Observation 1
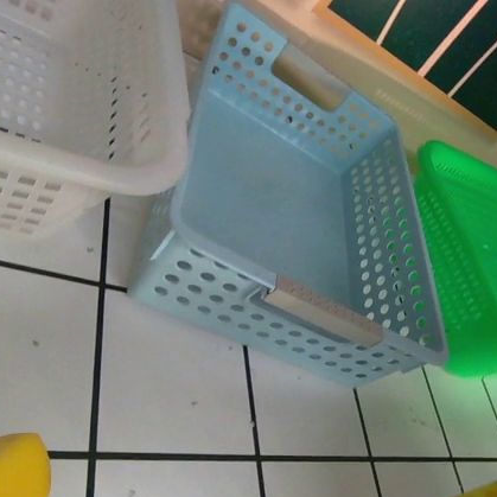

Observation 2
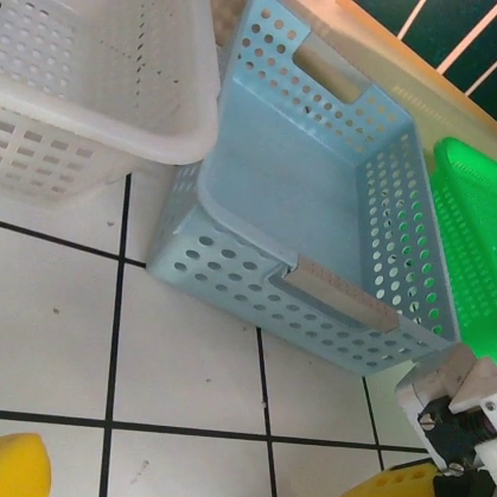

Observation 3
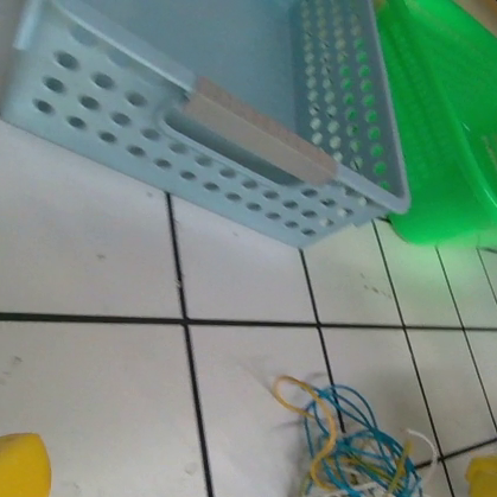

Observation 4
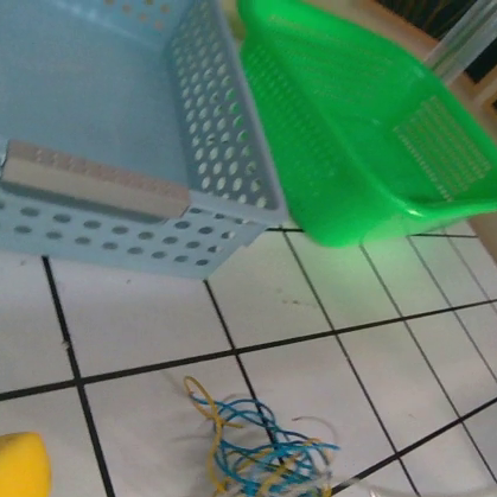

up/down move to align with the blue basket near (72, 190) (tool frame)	0.021 metres up
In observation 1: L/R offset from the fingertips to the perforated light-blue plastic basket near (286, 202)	0.010 metres right
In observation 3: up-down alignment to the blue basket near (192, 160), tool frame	0.025 metres up
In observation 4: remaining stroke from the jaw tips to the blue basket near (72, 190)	0.127 metres
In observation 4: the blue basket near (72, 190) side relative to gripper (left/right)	Left
